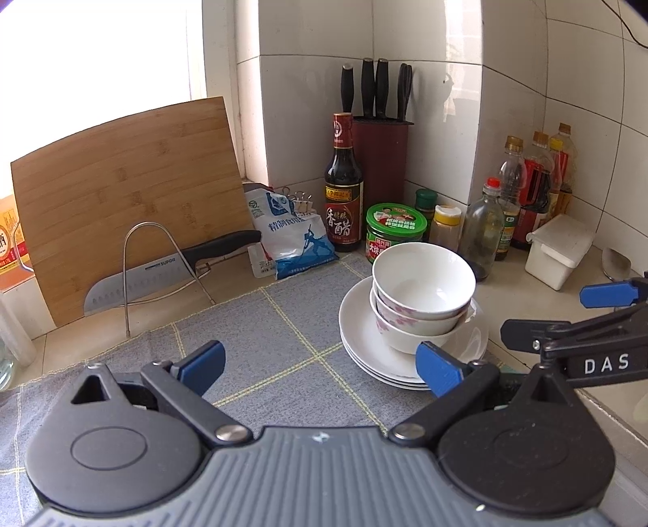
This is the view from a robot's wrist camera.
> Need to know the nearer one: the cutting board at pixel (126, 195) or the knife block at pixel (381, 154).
cutting board
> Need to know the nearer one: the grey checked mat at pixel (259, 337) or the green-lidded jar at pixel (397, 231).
grey checked mat
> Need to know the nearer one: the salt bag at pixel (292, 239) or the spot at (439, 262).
spot at (439, 262)
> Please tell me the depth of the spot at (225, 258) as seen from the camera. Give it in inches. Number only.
21.5
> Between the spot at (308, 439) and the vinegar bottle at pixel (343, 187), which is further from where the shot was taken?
vinegar bottle at pixel (343, 187)
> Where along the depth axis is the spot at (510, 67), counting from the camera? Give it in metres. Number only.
0.362
